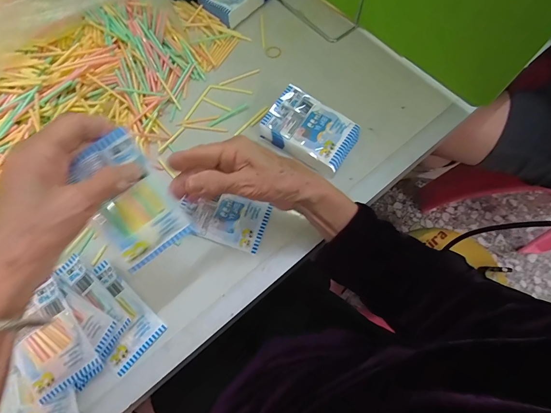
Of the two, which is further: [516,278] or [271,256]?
[516,278]

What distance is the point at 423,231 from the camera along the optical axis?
0.750m

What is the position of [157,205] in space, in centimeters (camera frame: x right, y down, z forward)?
(-9.9, -0.1, 27.4)

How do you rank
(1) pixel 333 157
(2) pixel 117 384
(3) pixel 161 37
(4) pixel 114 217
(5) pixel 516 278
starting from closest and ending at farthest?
1. (4) pixel 114 217
2. (2) pixel 117 384
3. (1) pixel 333 157
4. (3) pixel 161 37
5. (5) pixel 516 278

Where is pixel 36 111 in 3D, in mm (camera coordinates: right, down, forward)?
(-271, -109, 362)

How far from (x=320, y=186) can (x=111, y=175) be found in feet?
0.575

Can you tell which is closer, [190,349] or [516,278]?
[190,349]

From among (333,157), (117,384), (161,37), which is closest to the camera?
(117,384)

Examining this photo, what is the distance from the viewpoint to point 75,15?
42.1cm

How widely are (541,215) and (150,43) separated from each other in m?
1.059

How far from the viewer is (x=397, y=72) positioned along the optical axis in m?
0.464

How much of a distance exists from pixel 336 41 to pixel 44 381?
0.530m

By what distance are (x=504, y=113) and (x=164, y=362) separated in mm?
590

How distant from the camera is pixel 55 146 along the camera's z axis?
20.6 cm

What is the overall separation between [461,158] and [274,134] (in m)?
0.369

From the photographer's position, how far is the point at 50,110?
371 mm

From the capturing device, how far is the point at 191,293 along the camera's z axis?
0.354 m

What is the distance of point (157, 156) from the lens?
0.408m

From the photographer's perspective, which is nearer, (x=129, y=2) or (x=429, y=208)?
(x=129, y=2)

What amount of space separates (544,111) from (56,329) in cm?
71.7

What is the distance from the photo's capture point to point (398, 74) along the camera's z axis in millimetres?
465

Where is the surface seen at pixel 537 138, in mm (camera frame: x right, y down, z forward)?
(421, -110, 551)

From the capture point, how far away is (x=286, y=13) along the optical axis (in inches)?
19.59
